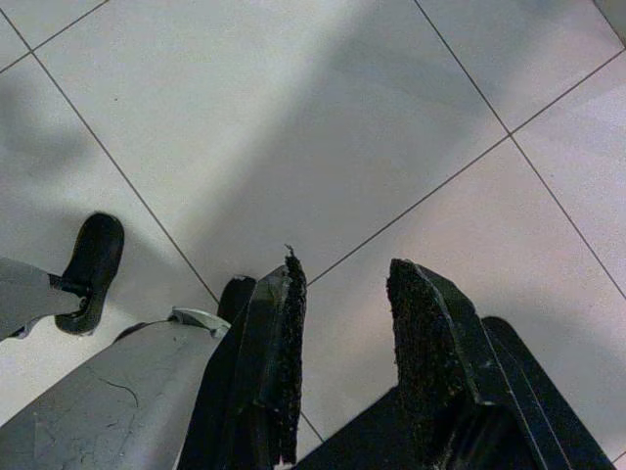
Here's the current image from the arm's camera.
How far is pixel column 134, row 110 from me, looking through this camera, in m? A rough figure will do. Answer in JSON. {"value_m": 0.66}
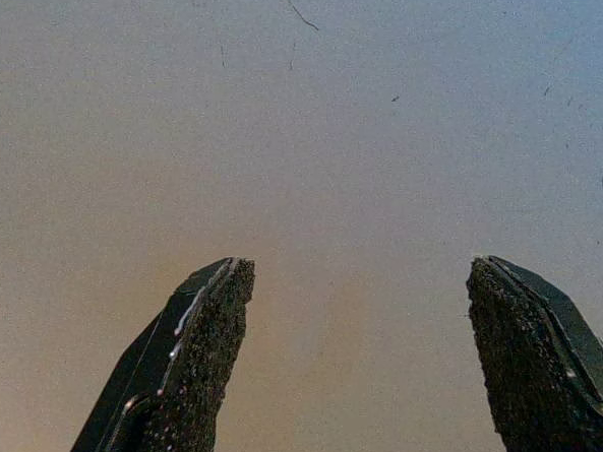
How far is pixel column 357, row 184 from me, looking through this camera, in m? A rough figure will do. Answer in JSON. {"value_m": 0.22}
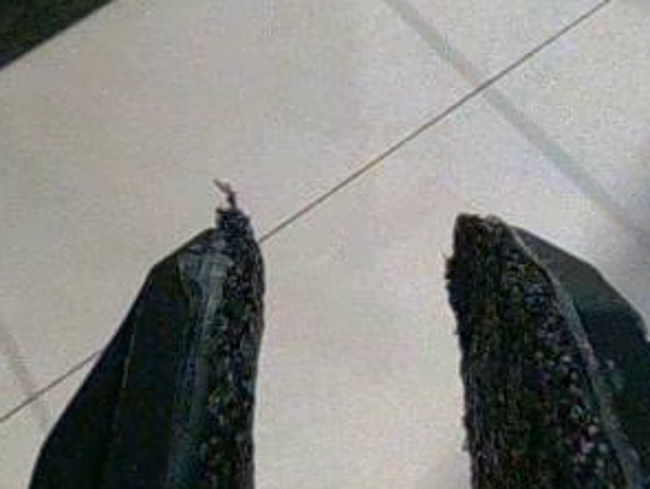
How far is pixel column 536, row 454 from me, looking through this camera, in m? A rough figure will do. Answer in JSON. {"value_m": 0.08}
